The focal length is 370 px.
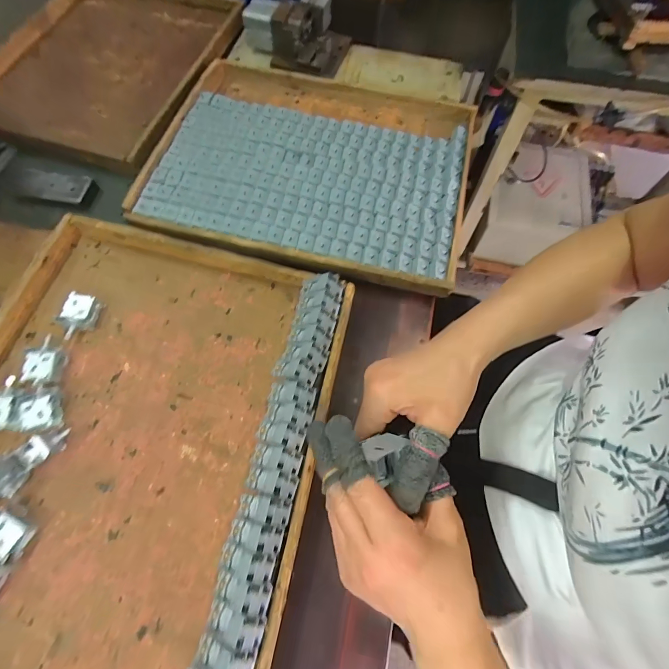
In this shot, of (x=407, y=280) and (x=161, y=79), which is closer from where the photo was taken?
(x=407, y=280)

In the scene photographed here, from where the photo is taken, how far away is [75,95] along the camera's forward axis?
0.68 m

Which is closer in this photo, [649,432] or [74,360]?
[649,432]

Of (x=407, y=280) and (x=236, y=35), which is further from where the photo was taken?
(x=236, y=35)

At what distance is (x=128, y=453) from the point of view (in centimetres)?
40.7

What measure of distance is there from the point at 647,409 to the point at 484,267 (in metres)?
1.14

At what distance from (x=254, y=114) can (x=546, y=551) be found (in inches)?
28.39

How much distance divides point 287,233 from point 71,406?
347mm

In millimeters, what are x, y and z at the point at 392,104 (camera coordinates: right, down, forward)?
(107, -423, 673)

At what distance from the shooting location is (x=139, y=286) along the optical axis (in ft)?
1.58

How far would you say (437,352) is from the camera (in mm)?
285

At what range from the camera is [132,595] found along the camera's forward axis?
35.5 centimetres

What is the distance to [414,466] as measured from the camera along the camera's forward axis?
0.25 meters

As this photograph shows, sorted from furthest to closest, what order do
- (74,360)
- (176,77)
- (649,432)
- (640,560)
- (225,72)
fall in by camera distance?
(176,77)
(225,72)
(74,360)
(649,432)
(640,560)

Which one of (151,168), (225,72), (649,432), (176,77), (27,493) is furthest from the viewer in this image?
(176,77)

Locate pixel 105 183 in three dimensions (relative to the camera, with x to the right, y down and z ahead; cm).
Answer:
(-39.2, -25.9, 62.8)

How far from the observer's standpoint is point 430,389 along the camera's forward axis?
0.27 meters

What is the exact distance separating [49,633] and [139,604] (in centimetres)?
7.9

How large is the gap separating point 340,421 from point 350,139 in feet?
1.76

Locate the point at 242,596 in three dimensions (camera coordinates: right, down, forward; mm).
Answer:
(-80, 229, 321)

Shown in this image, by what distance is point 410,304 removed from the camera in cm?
55.1

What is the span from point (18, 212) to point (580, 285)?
77.3 centimetres

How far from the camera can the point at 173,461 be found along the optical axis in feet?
1.34
